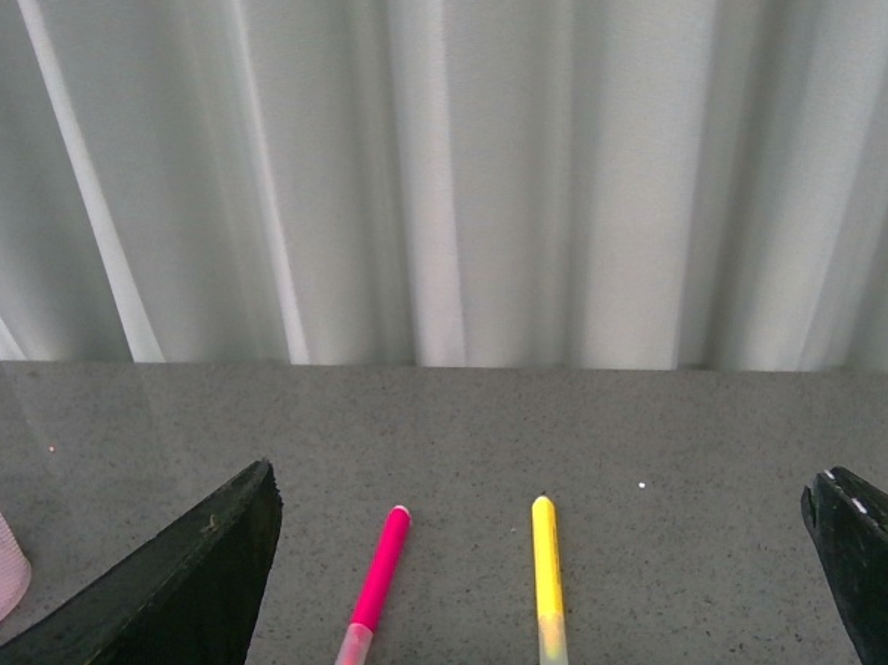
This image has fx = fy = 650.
wrist image vertical delta from the tool axis to the pink pen:
Down: 26.0 cm.
lateral move to align with the pink pen:
Left: 8.0 cm.
end effector to the pink pen axial:
15.7 cm.
